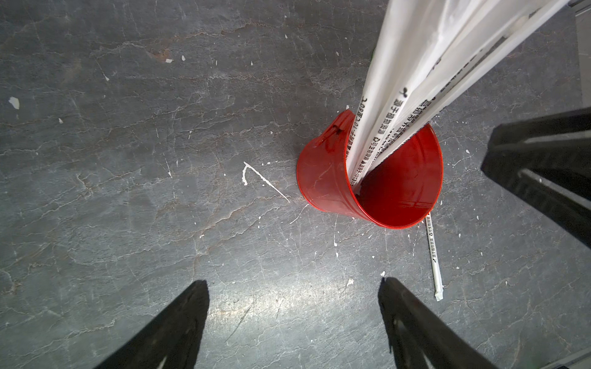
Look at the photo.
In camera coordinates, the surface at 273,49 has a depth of 25.5cm.
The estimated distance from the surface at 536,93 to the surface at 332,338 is 58.5cm.
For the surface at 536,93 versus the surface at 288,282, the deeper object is the surface at 536,93.
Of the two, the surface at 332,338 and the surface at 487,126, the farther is the surface at 487,126.
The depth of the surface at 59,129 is 18.9cm.
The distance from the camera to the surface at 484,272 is 34.5cm.
